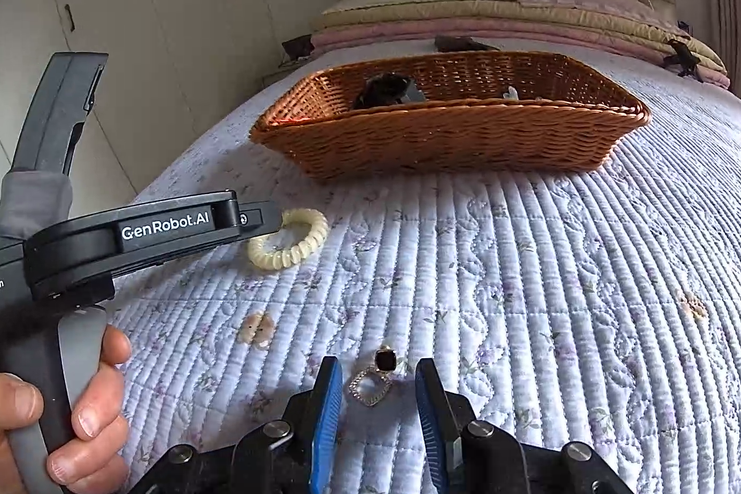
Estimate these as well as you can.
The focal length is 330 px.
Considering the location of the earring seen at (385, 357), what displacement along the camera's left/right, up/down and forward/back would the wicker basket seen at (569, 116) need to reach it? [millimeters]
left 108 mm / down 127 mm / back 19 mm

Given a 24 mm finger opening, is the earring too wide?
no

